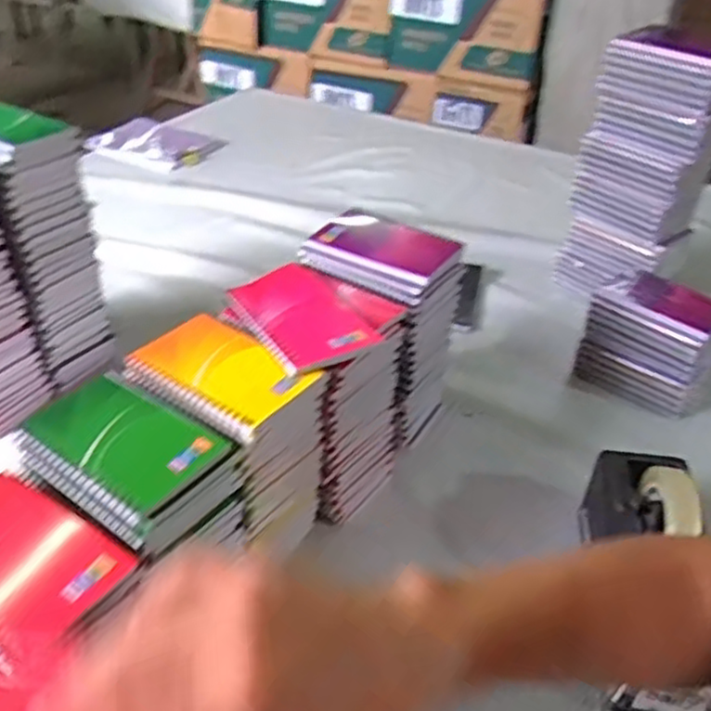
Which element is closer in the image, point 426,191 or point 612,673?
point 612,673

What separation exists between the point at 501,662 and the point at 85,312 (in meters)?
0.639

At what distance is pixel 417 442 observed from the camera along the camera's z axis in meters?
0.762

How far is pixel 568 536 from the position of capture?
0.681 m

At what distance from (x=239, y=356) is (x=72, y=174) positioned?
32.2 centimetres

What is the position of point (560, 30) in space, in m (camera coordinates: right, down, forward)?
(0.461, -0.733, 1.640)

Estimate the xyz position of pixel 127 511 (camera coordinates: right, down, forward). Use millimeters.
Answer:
(-138, 94, 422)

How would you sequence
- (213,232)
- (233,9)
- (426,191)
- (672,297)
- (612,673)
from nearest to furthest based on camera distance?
(612,673) → (672,297) → (213,232) → (426,191) → (233,9)

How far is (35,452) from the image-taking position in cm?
46.9

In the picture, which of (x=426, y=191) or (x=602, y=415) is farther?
(x=426, y=191)

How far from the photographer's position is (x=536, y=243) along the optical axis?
42.13 inches

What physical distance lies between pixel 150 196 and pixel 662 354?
81.3 cm

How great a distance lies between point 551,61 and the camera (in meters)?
1.697

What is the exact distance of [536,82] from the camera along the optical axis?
69.16 inches

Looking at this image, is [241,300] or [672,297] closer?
[241,300]

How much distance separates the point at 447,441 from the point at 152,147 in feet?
3.094

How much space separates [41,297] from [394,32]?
142.8 centimetres

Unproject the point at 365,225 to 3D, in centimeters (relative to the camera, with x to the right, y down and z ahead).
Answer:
(0.9, -12.5, 68.7)

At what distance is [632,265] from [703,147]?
0.152 meters

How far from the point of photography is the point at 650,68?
771 millimetres

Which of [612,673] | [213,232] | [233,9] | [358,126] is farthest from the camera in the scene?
[233,9]

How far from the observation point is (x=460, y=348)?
2.847 ft

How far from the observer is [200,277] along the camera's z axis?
0.975 m
